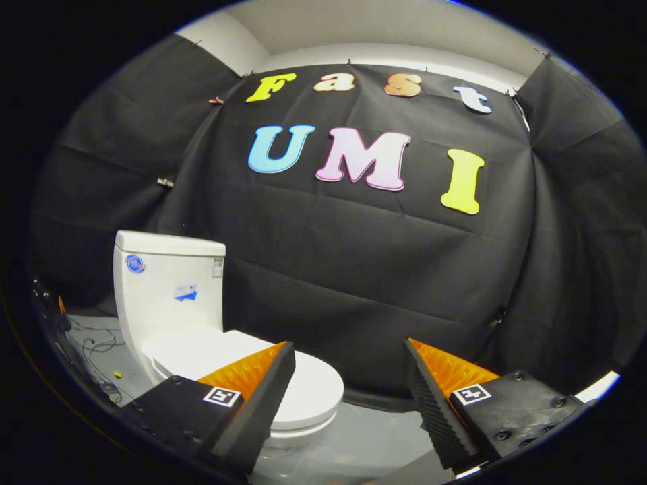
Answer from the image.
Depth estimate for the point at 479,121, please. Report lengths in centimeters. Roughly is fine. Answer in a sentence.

The point at 479,121 sits about 70 cm away.

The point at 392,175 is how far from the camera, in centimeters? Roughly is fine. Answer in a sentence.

I'd say 79 cm.

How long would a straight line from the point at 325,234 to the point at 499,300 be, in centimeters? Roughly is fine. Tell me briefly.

approx 74 cm

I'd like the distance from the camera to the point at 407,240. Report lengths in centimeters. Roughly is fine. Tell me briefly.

Roughly 74 cm from the viewpoint.

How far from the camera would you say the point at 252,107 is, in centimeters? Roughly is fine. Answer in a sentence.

The point at 252,107 sits about 111 cm away.

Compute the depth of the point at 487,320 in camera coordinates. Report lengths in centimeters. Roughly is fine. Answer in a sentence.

The depth is 61 cm.

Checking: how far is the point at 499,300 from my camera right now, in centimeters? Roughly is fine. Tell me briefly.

Somewhere near 61 cm.

